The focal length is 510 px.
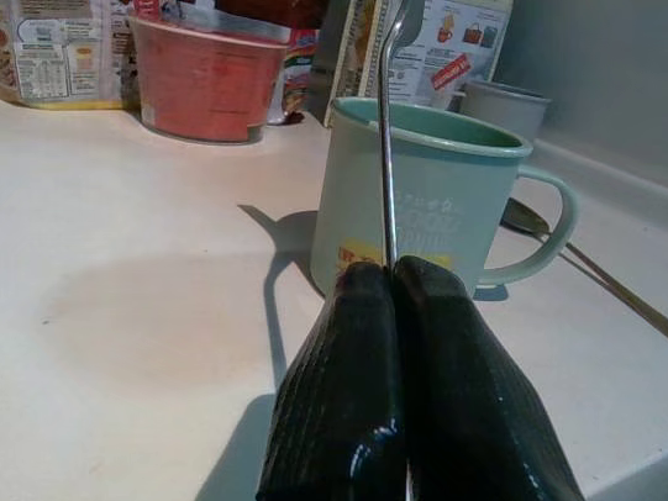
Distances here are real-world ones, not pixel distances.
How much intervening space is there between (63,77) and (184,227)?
22.9 centimetres

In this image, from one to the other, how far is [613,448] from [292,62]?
1.342ft

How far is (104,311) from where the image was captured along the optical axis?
0.601 feet

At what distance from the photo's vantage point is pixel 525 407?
0.063 meters

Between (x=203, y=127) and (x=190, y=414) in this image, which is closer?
(x=190, y=414)

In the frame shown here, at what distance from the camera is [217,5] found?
0.448 meters

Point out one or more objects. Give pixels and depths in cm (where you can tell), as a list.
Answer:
- mug (438,204): 17.8 cm
- fork (385,151)

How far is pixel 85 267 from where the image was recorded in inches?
8.12

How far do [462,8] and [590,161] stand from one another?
18.6cm

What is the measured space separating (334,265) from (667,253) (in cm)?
30.4

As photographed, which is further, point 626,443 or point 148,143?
point 148,143

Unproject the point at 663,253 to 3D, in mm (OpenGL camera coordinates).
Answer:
(252, -3, -373)

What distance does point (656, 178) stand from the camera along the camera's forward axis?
0.412 meters

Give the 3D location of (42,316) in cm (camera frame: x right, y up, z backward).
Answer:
(-10.0, -2.3, -17.5)

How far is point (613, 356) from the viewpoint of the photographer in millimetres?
229

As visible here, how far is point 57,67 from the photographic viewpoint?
386 millimetres

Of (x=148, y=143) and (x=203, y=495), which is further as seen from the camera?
(x=148, y=143)

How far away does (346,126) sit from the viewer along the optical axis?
188mm
